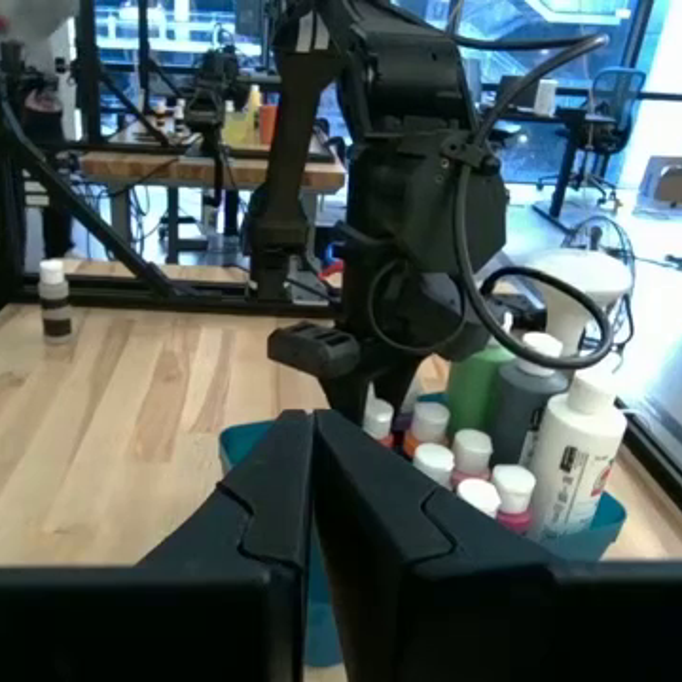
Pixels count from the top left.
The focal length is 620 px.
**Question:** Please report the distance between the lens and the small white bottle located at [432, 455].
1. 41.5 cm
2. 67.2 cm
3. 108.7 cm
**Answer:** 1. 41.5 cm

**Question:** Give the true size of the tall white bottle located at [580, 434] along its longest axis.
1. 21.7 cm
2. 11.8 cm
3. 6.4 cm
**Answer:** 2. 11.8 cm

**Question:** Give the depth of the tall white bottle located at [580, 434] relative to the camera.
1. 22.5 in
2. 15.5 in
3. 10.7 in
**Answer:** 2. 15.5 in

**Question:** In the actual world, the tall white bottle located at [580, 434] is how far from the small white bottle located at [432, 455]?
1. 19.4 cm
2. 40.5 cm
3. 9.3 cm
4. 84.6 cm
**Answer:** 3. 9.3 cm

